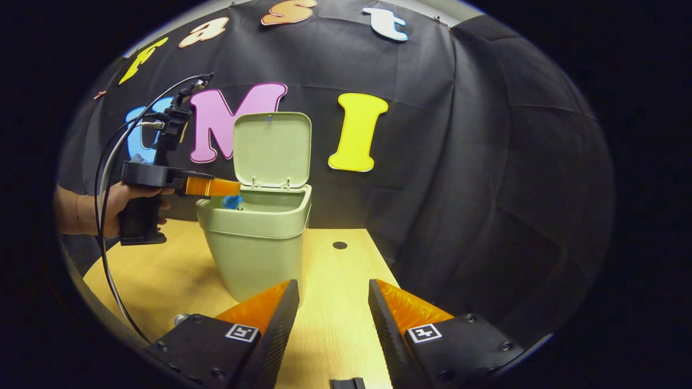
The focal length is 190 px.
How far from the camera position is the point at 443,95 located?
57.7cm

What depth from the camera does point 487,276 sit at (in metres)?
0.497

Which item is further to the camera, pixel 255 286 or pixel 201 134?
pixel 201 134

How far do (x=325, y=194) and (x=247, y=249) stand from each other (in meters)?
0.437

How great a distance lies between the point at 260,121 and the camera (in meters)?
0.382

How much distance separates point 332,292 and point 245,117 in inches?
21.43

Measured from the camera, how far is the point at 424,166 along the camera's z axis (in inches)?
27.06

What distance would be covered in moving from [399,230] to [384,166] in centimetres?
33.7

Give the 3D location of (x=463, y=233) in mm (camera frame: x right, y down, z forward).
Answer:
(445, 158, 601)

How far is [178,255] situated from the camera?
1.413 feet

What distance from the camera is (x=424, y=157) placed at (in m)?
0.677

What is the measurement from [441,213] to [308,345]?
0.670 metres

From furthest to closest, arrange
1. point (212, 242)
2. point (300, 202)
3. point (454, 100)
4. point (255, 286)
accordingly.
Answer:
point (454, 100)
point (300, 202)
point (255, 286)
point (212, 242)

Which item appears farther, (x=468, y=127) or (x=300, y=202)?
(x=468, y=127)

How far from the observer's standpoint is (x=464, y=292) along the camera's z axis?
560 mm

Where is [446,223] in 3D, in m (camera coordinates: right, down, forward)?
(0.396, 0.122, 0.660)

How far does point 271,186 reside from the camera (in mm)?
444

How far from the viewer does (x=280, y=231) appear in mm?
272

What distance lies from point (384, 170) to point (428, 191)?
21.4 cm

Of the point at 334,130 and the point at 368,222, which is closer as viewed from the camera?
the point at 334,130

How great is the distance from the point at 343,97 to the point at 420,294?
3.212 feet

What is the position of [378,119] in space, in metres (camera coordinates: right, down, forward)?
(0.113, -0.288, 0.586)

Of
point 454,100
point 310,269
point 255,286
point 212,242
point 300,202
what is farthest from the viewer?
point 454,100
